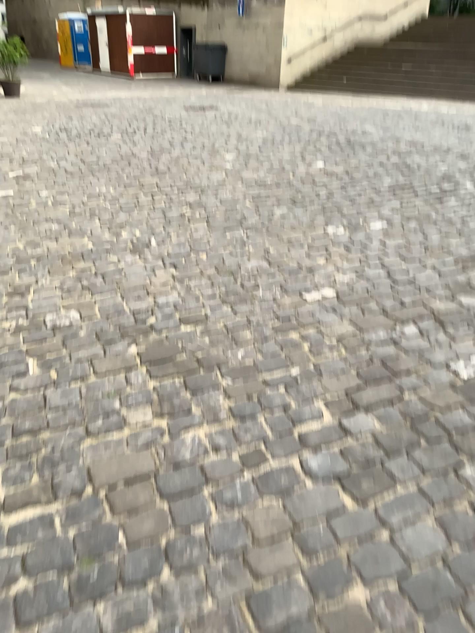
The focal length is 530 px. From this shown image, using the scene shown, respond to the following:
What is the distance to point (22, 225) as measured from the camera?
13.3 ft

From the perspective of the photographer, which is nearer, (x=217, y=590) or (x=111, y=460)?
(x=217, y=590)

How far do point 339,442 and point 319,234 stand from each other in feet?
7.48

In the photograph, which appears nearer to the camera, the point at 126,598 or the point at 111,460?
the point at 126,598

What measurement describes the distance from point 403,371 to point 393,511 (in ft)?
2.67

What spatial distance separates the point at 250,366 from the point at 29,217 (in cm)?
270

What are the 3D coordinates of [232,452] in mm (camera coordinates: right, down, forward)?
(-22, 498, 1910)

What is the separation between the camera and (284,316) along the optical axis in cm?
282

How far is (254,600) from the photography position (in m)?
1.42

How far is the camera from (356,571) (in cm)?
149

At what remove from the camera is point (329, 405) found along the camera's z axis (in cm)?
214

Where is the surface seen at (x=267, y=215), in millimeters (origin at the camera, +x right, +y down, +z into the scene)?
(238, -826, 4383)

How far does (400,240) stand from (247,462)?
2510 millimetres

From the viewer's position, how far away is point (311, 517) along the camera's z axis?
5.43ft

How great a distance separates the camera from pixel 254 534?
62.9 inches

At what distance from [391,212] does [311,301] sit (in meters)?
1.87

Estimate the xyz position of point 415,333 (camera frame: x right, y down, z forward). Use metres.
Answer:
(0.89, 0.10, 2.64)

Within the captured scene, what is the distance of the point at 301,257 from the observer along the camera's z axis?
3.56 metres

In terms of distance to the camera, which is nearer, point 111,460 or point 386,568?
point 386,568

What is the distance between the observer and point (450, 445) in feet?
6.34

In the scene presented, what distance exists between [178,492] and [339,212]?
3.23m
